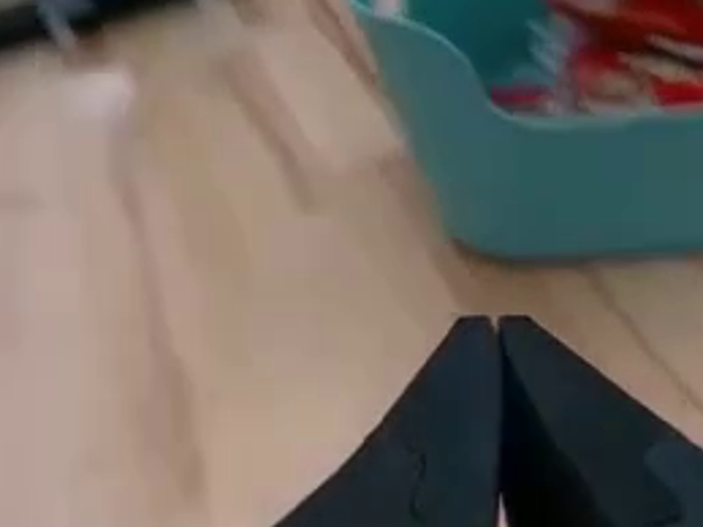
the depth at pixel [1, 503]? Report lengths in mm. Roughly is fine. Number only. -> 331
For pixel [644, 142] and pixel [405, 414], whose distance to the camera is larger? -> pixel [644, 142]
From where the camera stands, is pixel [644, 378] or pixel [289, 221] closer? -> pixel [644, 378]
What's the camera depth reading for pixel [302, 482]? Report lengths in mm. Roughly is fine. Number only. -> 308
Pixel [210, 205] closer than 1000 mm to the lens? Write 1 for yes and 0 for no. -> 1
